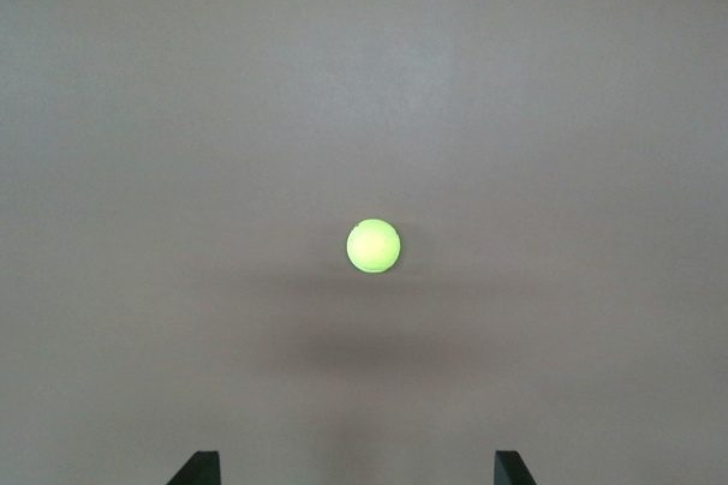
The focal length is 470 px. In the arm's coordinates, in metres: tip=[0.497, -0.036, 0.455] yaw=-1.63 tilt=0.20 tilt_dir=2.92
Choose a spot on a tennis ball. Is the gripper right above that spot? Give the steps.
Tennis ball: at (373, 241)
Where the gripper would land: (389, 238)
Error right in the image ≈ -0.021 m
Error up in the image ≈ -0.002 m
Image right, in the arm's axes = (cos(yaw), sin(yaw)) = (cos(-1.63), sin(-1.63)) = (-0.059, -0.998)
Image up, in the arm's axes = (-sin(yaw), cos(yaw)) = (0.998, -0.059)
Move = error right · image right + error up · image up = -0.021 · (-0.059, -0.998) + (-0.002) · (0.998, -0.059) = (-0.001, 0.021) m
Goal = tip + move = (0.497, -0.036) + (-0.001, 0.021) = (0.496, -0.015) m
Length of the move = √((-0.001)² + 0.021²) = 0.021 m
Lined up (within 0.02 m)? 0.021 ≥ 0.02, so no
